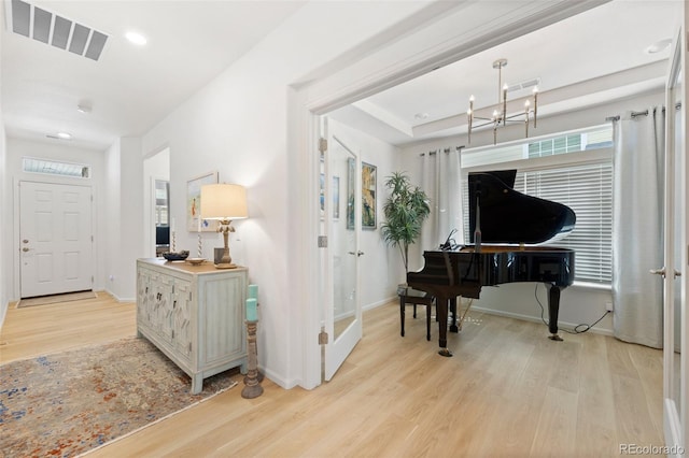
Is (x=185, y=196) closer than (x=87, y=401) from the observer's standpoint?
No

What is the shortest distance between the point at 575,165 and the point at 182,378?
4.74 metres

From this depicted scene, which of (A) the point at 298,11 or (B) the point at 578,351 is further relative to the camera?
(B) the point at 578,351

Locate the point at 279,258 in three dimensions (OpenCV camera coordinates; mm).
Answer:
(-504, 229, 2225)

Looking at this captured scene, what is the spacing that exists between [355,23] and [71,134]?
209 inches

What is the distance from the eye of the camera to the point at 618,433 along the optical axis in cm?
167

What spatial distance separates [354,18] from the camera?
175 cm

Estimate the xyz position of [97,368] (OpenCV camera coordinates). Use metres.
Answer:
(-2.09, 1.18, 2.44)

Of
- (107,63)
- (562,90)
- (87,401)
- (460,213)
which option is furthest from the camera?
(460,213)

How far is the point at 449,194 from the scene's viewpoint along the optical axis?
4.36 m

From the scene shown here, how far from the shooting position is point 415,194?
450 centimetres

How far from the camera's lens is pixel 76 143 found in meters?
5.08

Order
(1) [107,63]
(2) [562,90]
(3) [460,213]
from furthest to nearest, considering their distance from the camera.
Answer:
(3) [460,213], (2) [562,90], (1) [107,63]

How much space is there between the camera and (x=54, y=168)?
17.0ft

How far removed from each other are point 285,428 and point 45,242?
5.95 m

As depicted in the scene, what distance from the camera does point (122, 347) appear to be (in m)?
2.87

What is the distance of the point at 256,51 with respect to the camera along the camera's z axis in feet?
8.04

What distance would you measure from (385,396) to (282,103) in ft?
7.53

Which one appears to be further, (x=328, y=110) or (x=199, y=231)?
(x=199, y=231)

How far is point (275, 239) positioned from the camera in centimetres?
227

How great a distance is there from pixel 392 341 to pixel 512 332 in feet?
4.82

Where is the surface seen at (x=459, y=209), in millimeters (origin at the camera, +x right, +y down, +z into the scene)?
(1721, -299, 4312)

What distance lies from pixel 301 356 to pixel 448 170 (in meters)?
3.47
